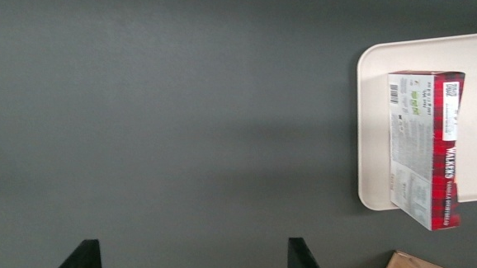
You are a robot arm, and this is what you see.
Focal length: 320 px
hand lateral shift for the box at 424,98 (centimetres) = right 28.6
the box at 424,98 forward distance from tips along the gripper's pointing direction (centimetres) = 26.2
Gripper-view vertical move to the box at 424,98 = up
